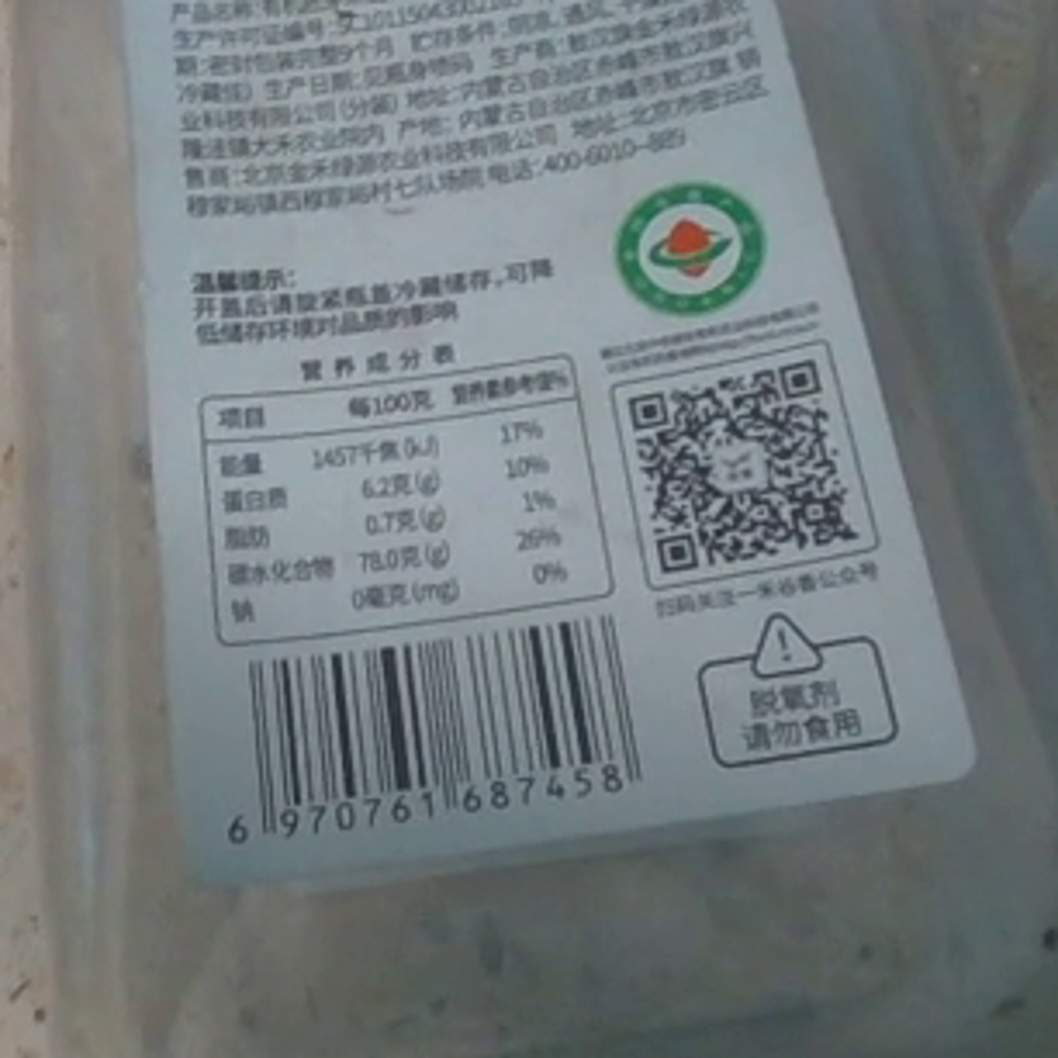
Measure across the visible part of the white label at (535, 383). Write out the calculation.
Actual size: about 5.9 cm
Opposite edges: (155, 444), (862, 332)
Apparent size = sqrt((862 - 155)^2 + (444 - 332)^2) = 716 px
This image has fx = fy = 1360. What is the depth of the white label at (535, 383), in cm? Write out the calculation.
Depth = focal length * actual size / apparent size = 1360 * 5.9 / 716 = 11.2 cm
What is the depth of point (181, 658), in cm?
10.7
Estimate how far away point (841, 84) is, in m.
0.12
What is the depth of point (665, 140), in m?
0.12
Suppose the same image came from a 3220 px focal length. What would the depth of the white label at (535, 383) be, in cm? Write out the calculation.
Depth = focal length * actual size / apparent size = 3220 * 5.9 / 716 = 26.5 cm
